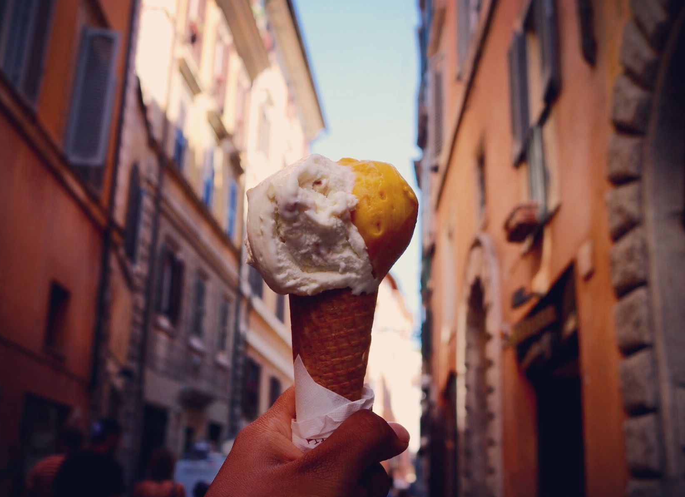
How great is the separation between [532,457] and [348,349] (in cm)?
598

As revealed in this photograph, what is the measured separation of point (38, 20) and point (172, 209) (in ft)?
27.9

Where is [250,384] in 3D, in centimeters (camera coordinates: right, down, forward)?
(-310, 459, 2398)

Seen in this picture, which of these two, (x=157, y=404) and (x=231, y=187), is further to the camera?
(x=231, y=187)

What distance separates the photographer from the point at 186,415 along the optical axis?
1723 cm

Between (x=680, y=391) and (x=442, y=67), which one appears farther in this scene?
(x=442, y=67)

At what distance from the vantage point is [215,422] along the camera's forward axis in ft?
65.2

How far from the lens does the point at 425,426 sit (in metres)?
19.4

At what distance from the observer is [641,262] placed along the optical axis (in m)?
4.03

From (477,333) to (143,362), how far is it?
22.3ft

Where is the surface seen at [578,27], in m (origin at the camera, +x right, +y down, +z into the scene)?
(1.77, -1.66, 5.38)

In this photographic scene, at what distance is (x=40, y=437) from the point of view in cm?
869

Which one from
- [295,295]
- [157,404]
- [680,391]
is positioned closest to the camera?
[295,295]

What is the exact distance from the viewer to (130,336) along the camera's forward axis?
43.6ft

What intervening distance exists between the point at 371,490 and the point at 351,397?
9.8 inches

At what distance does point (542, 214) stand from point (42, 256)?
19.1 ft

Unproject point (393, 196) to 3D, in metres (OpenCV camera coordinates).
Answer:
(0.13, -0.13, 1.75)

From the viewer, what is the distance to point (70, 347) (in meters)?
9.74

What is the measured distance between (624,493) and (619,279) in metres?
1.24

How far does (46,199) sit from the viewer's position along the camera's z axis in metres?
8.60

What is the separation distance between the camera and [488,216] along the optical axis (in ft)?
31.7

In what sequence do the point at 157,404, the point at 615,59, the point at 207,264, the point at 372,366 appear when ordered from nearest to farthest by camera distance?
the point at 615,59 → the point at 157,404 → the point at 207,264 → the point at 372,366

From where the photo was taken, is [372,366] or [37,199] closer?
[37,199]
